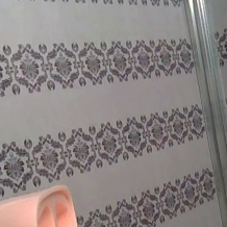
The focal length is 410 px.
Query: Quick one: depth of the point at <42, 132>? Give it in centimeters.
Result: Approximately 61.4cm
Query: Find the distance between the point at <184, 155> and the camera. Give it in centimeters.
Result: Approximately 81.0cm
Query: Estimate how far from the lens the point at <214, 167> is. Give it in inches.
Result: Approximately 34.0in
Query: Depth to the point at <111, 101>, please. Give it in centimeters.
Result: Approximately 70.8cm
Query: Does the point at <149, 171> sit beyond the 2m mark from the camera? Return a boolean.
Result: False
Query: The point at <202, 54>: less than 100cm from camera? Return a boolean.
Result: True
